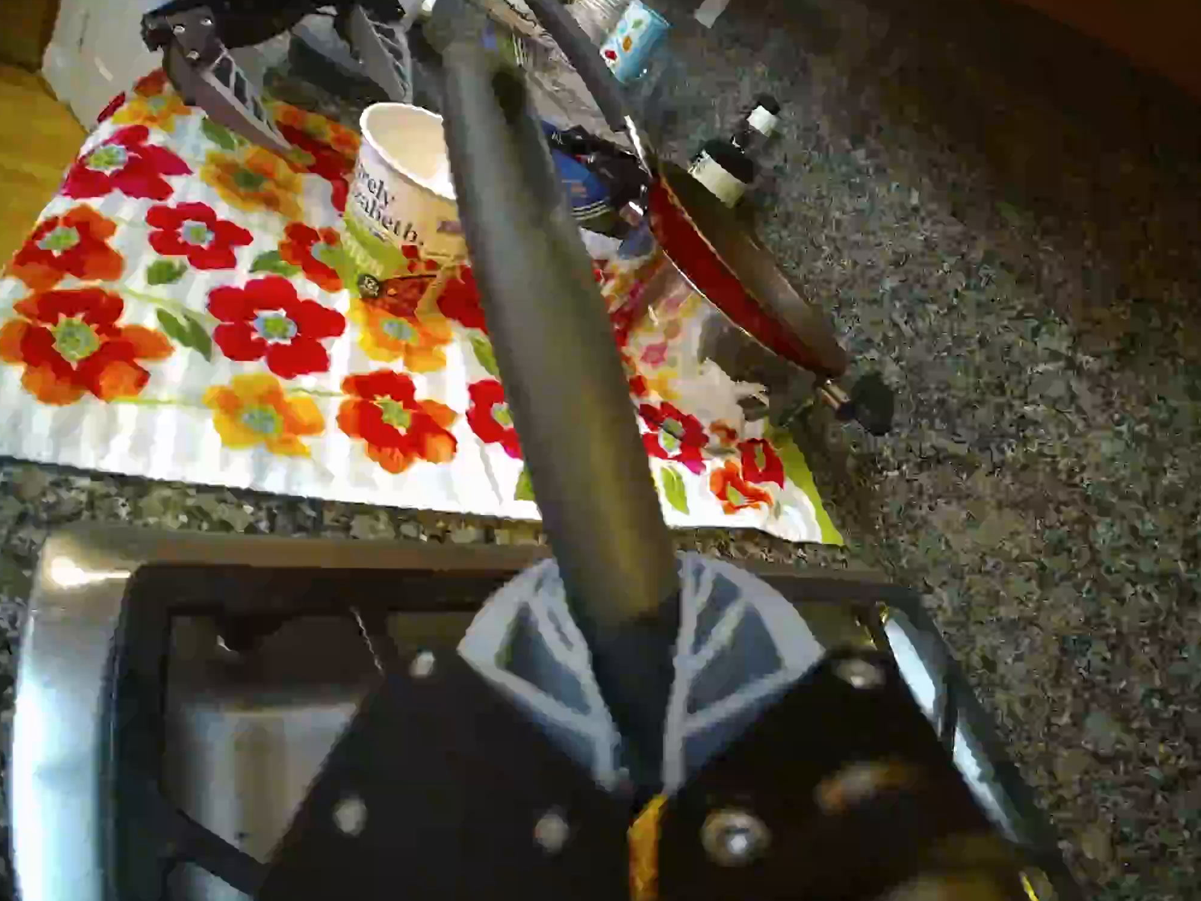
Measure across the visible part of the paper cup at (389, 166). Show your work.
Physical span ≈ 9.3 cm
Opposite edges: (378, 103), (409, 271)
Apparent span = √((409 - 378)² + (271 - 103)²) = 171 px
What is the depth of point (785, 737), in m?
0.066
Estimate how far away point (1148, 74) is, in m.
0.410
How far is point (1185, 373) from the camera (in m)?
0.365
